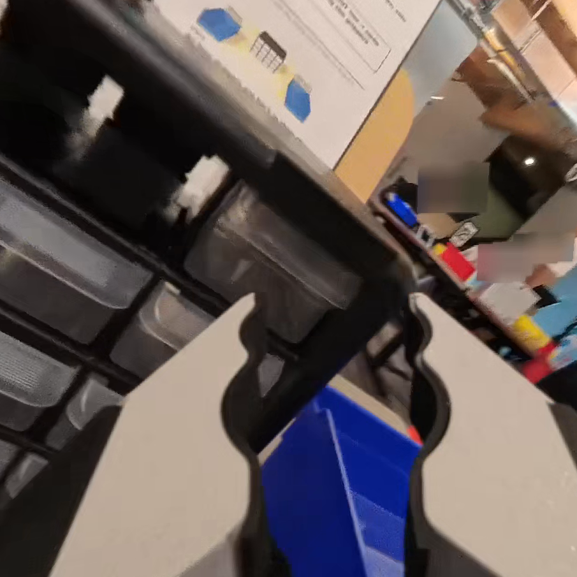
Q1. The spot at x=33, y=45 is how far from the camera?
A1. About 6.7 in.

Q2. Which is nearest the camera out of the cabinet at x=7, y=109 and the spot at x=299, y=15?
A2. The cabinet at x=7, y=109.

Q3. How much is the distance from the cabinet at x=7, y=109 to the blue bin at x=345, y=500?
A3. About 8.5 in.

Q4. How far is the blue bin at x=345, y=500 from where the picture was taken?
A4. About 10.1 in.

Q5. Estimate the camera's range to the spot at x=99, y=507.
A5. About 2.9 in.

Q6. By what amount is the spot at x=391, y=85 deeper than the spot at x=243, y=533?
A6. About 15.5 in.

Q7. camera to the spot at x=248, y=568 distance pls
A7. About 2.7 in.

Q8. Give the depth of the spot at x=426, y=306 relative to the camera.
A8. About 4.7 in.

